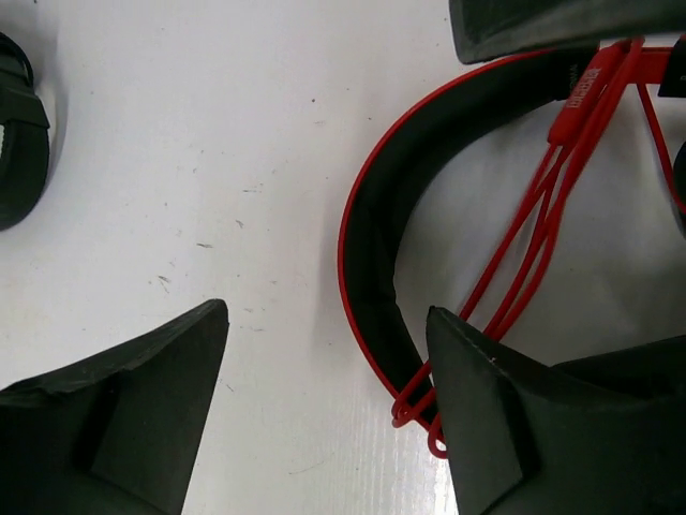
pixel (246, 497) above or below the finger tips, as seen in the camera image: Below.
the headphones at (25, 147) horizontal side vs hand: Left.
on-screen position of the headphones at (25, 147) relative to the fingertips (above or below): Above.
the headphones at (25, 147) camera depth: 295 millimeters.
